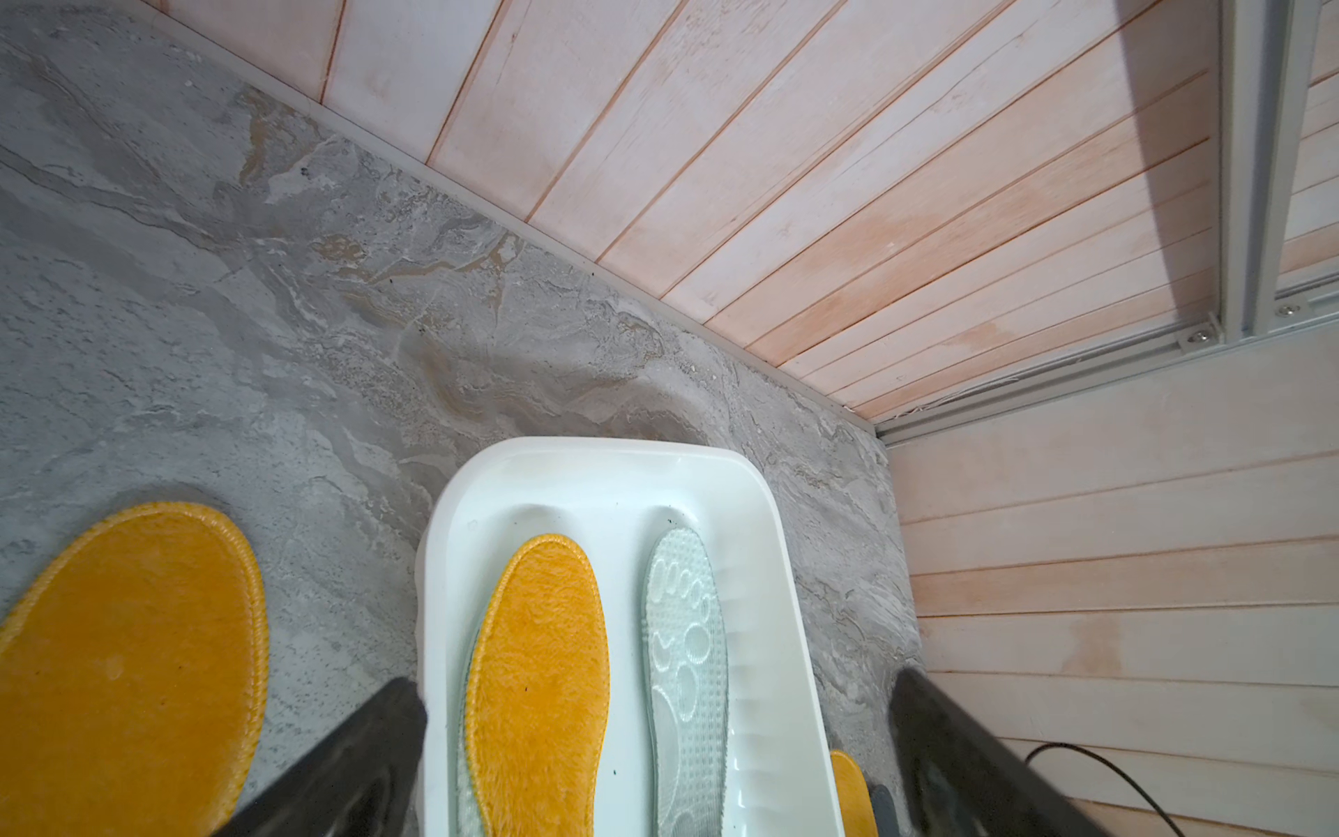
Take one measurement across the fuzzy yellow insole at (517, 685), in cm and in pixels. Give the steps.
True size ≈ 7.5 cm
Opposite edges: (467, 685), (609, 685)
Size in the image = 609 - 467 = 142 px
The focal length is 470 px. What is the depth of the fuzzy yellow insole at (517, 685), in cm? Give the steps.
Distance = focal length · true size / size in the image = 470 · 7.5 / 142 = 24.8 cm
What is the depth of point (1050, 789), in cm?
6.5
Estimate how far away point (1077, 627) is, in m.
0.55
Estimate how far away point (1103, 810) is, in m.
0.51
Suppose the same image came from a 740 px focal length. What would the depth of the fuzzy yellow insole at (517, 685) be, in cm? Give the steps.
Distance = focal length · true size / size in the image = 740 · 7.5 / 142 = 39.1 cm
